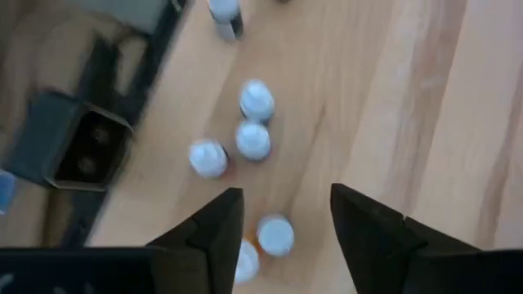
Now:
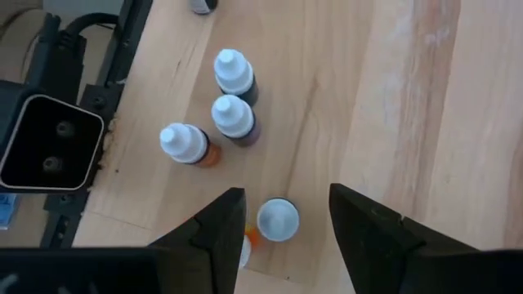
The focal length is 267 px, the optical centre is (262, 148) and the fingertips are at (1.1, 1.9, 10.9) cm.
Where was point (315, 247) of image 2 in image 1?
[313, 255]
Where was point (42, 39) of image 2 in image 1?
[91, 62]
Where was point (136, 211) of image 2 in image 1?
[151, 214]
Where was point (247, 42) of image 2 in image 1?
[267, 70]
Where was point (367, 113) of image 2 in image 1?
[366, 144]
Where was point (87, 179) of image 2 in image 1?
[111, 180]
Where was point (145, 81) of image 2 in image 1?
[169, 95]
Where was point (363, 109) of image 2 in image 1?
[363, 140]
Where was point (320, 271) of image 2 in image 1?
[315, 277]
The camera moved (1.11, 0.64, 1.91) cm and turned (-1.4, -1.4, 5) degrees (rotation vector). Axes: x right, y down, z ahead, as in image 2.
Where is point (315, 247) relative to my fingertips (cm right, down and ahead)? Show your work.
In image 1: (313, 255)
Lens distortion: small
Without the rotation = (313, 255) rotated by (1.4, 1.4, -5) degrees = (328, 243)
Parallax in x = 328 − 315 = 13 px
Pixels from centre = 328 − 262 = 66 px
Depth = (focal length × move right − pixels from centre × move ahead) / parallax = (267 × 1.11 − 66 × 1.91) / 13 = (296.37 − 126.06) / 13 = 170.31 / 13 = 13.1 cm
Right of the camera = (x − centre x) × depth / focal length = (315 − 262) × 13.1 / 267 = 2.6 cm
Down from the camera = (y − centre y) × depth / focal length = (247 − 148) × 13.1 / 267 = 4.9 cm
From the fingertips = (right, down, depth) − fingertips = (2.6, 4.9, 13.1) − (1.1, 1.9, 10.9) = (1.5, 3.0, 2.2) cm
If I closed now, would that point be between the fingertips? no
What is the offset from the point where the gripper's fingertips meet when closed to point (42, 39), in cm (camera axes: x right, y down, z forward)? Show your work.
In image 1: (91, 62)
Lens distortion: small
Without the rotation = (91, 62) rotated by (1.4, 1.4, -5) degrees = (92, 71)
Parallax in x = 92 − 42 = 50 px
Pixels from centre = 92 − 262 = -170 px
Depth = (focal length × move right − pixels from centre × move ahead) / parallax = (267 × 1.11 − (-170) × 1.91) / 50 = (296.37 − (-324.7)) / 50 = 621.07 / 50 = 12.4 cm
Right of the camera = (x − centre x) × depth / focal length = (42 − 262) × 12.4 / 267 = -10.2 cm
Down from the camera = (y − centre y) × depth / focal length = (39 − 148) × 12.4 / 267 = -5.1 cm
From the fingertips = (right, down, depth) − fingertips = (-10.2, -5.1, 12.4) − (1.1, 1.9, 10.9) = (-11.3, -7.0, 1.5) cm
If I closed now, would that point be between the fingertips? no
